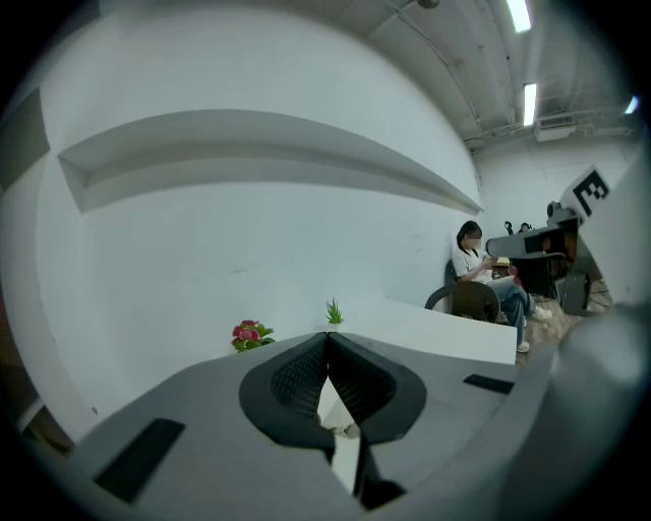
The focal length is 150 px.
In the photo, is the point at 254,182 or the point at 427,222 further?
the point at 427,222

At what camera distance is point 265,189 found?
0.50m

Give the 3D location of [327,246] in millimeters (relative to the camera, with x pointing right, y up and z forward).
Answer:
(7, 57, 622)

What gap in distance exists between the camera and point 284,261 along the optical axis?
1.761ft

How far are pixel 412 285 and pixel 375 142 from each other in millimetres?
884

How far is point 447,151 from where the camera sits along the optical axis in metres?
1.13

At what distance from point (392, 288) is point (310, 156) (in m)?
0.80

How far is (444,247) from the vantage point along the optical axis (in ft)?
4.23

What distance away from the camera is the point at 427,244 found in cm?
108.3

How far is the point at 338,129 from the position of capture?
46.0 centimetres

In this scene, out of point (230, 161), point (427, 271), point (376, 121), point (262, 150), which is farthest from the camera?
point (427, 271)

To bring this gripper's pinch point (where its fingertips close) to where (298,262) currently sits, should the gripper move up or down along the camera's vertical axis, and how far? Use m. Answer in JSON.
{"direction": "up", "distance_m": 0.049}

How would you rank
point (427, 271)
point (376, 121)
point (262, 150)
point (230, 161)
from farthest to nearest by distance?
point (427, 271)
point (376, 121)
point (262, 150)
point (230, 161)

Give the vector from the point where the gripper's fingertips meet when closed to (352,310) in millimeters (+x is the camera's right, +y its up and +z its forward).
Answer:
(120, -182, 586)

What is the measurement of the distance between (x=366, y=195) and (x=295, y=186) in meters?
0.38

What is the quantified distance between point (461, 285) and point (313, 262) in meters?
1.23

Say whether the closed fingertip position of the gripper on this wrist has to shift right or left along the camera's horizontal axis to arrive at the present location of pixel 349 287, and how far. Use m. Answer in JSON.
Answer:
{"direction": "right", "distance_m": 0.101}

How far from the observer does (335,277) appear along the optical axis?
644mm

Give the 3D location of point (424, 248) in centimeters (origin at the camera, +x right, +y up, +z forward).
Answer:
(76.0, 9.1, 105.7)

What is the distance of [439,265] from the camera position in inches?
48.54

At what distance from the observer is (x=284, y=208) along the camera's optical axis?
53.3cm

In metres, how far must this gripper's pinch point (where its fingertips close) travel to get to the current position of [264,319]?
0.47

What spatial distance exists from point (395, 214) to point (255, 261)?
2.627 feet

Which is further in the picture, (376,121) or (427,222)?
(427,222)

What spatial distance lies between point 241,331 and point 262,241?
0.29 metres

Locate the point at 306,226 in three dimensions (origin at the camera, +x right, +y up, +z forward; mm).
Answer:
(-71, 132, 578)
